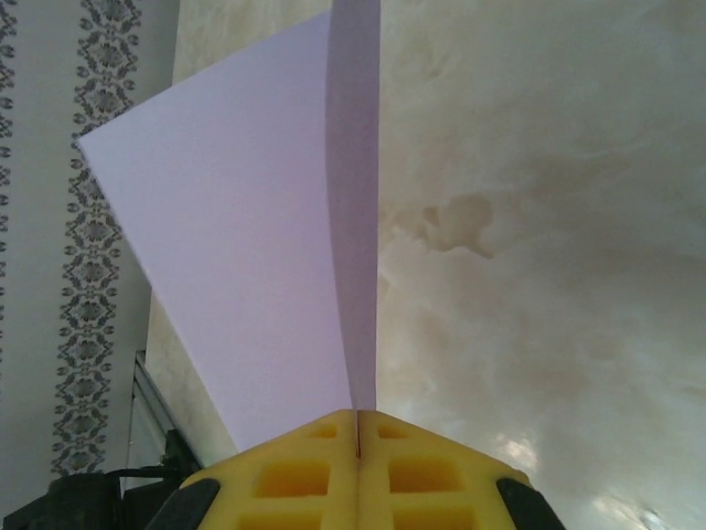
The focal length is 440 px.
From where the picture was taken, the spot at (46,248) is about 58.0 centimeters away.
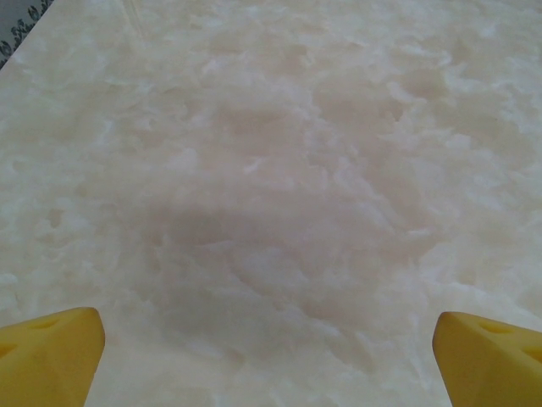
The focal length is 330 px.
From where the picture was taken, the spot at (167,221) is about 21.6 centimeters away.
